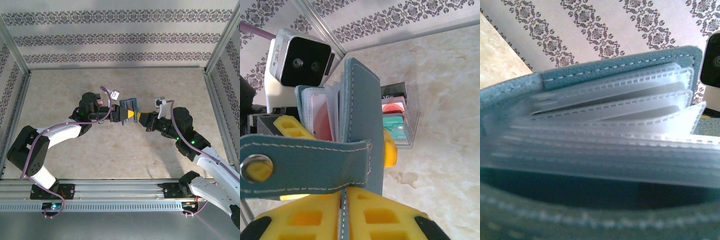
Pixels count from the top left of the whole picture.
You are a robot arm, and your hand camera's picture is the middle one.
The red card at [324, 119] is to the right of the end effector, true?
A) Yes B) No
B

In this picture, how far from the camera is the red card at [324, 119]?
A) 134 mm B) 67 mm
A

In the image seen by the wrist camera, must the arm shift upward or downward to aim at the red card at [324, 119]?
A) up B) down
A

